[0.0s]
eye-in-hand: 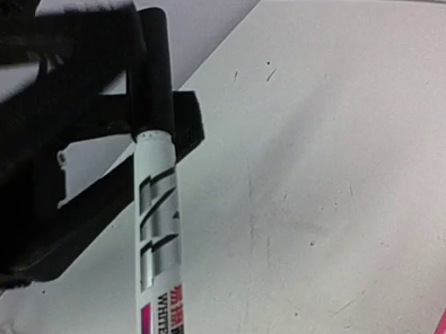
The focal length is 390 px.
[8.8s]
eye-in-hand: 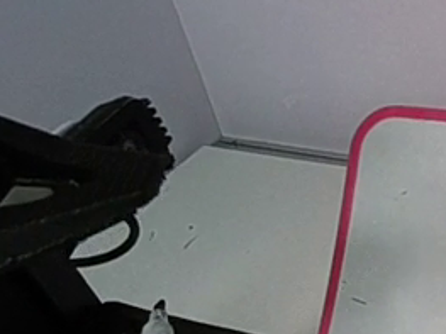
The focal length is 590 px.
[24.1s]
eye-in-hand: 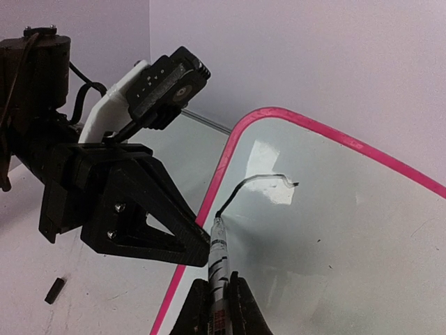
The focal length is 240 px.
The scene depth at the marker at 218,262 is 10.1 cm.
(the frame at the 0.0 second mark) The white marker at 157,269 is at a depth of 7.8 cm.
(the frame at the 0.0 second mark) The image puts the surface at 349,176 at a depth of 35.9 cm.
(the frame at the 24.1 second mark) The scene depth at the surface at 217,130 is 58.2 cm.
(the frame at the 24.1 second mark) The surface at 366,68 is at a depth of 34.5 cm.
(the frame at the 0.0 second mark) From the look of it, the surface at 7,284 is 11.1 cm from the camera.
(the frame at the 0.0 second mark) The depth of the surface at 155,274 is 7.8 cm.
